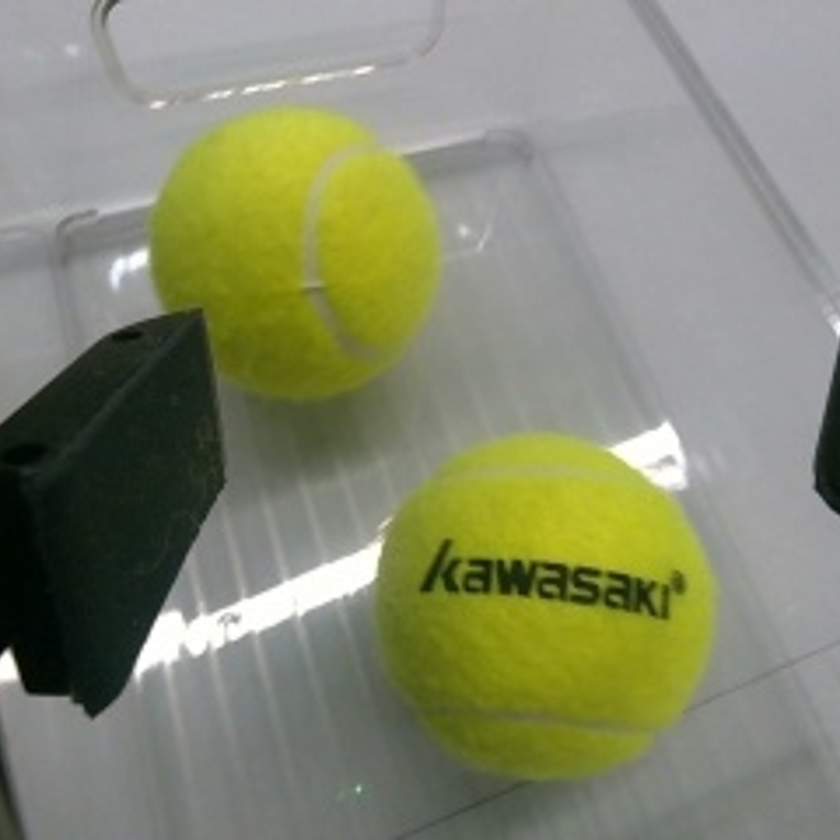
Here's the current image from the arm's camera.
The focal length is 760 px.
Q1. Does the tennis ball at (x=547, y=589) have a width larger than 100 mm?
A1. no

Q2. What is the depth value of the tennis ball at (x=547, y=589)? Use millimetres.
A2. 125

